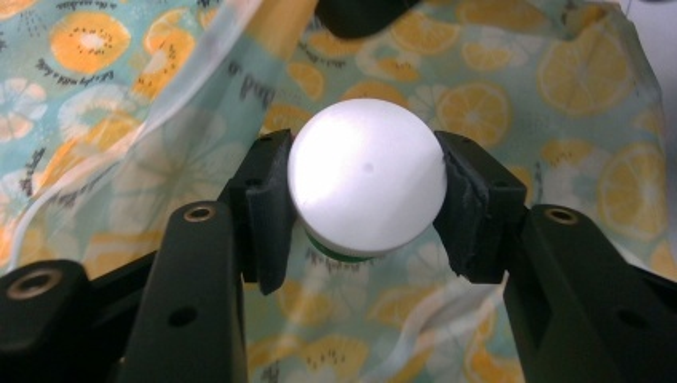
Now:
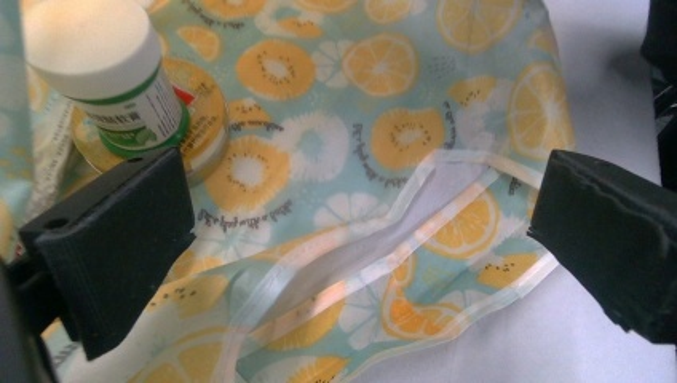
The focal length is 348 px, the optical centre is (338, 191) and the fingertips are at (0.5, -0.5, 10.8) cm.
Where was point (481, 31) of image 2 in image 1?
[583, 97]
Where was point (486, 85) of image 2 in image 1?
[579, 150]
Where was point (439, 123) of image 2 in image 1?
[527, 182]
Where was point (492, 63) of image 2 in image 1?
[590, 130]
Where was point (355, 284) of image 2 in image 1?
[442, 334]
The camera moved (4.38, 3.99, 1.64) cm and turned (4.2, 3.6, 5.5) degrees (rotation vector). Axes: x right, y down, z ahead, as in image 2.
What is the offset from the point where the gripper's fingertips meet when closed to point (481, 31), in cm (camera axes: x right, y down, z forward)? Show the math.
Same point in image 1: (583, 97)
Lens distortion: small
Corrected for the turn = (583, 97) rotated by (-4.2, -3.6, -5.5) degrees = (539, 106)
Disparity in y = 106 - 31 = 75 px
Pixels from centre = 106 - 191 = -85 px
Depth = (focal length · move down - pixels from centre · move ahead) / disparity = (348 · 3.99 - (-85) · 1.64) / 75 = (1388.52 - (-139.4)) / 75 = 1527.92 / 75 = 20.4 cm
Right of the camera ≈ 8.5 cm
Down from the camera ≈ -9.5 cm
From the fingertips = (right, down, depth) - fingertips = (8.5, -9.5, 20.4) - (0.5, -0.5, 10.8) = (8.0, -9.0, 9.6) cm
Would the fingertips close on that exact spot? no
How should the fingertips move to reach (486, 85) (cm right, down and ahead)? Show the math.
Same point in image 1: (579, 150)
Lens distortion: small
Corrected for the turn = (579, 150) rotated by (-4.2, -3.6, -5.5) degrees = (543, 156)
Disparity in y = 156 - 85 = 71 px
Pixels from centre = 156 - 191 = -35 px
Depth = (focal length · move down - pixels from centre · move ahead) / disparity = (348 · 3.99 - (-35) · 1.64) / 71 = (1388.52 - (-57.4)) / 71 = 1445.92 / 71 = 20.4 cm
Right of the camera = (x - centre x) · depth / focal length = (486 - 338) · 20.4 / 348 = 8.7 cm
Down from the camera = (y - centre y) · depth / focal length = (85 - 191) · 20.4 / 348 = -6.2 cm
From the fingertips = (right, down, depth) - fingertips = (8.7, -6.2, 20.4) - (0.5, -0.5, 10.8) = (8.2, -5.7, 9.6) cm
Would the fingertips close on that exact spot? no
